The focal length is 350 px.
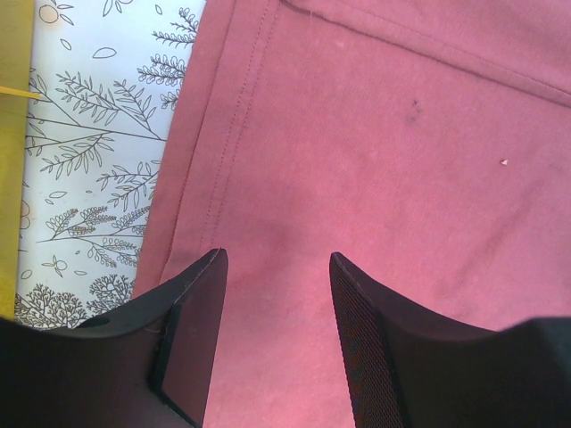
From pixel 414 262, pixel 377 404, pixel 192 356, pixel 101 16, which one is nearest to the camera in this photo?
pixel 377 404

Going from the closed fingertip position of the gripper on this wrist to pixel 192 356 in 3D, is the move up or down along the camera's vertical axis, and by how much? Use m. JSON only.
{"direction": "down", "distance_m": 0.021}

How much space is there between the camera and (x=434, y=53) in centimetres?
17.8

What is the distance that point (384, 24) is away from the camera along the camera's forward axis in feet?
0.568

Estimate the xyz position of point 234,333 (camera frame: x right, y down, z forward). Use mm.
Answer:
(-26, 68, 206)

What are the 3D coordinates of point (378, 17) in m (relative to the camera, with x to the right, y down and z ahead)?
(0.050, -0.100, 0.173)

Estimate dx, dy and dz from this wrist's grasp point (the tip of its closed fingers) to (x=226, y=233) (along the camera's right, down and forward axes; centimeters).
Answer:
(-2.7, -0.9, 4.3)

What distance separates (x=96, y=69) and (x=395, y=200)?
0.553 ft

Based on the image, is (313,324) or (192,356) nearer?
(192,356)

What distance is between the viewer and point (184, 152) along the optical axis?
0.182 meters

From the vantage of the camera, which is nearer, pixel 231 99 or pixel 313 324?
pixel 231 99

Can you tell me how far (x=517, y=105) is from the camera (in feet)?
0.612

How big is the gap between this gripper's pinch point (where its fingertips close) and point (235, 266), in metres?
0.054

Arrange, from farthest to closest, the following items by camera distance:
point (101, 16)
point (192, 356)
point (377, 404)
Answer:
point (101, 16)
point (192, 356)
point (377, 404)

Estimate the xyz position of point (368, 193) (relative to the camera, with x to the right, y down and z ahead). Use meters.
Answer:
(0.049, -0.013, 0.192)

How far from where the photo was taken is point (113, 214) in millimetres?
187

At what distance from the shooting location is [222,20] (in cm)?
16.9

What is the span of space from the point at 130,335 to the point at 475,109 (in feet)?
0.649

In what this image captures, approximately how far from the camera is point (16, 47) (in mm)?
163

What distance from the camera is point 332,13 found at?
0.171 metres

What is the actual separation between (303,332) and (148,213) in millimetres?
112

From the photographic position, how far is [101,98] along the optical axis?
173mm

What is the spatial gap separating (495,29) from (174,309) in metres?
0.203

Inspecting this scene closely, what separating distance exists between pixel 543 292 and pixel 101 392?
24.9 centimetres

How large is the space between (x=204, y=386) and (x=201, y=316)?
0.025 meters

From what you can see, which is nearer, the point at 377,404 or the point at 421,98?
the point at 377,404

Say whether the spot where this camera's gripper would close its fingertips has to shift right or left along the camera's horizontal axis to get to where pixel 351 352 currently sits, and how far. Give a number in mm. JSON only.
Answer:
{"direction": "right", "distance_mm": 23}
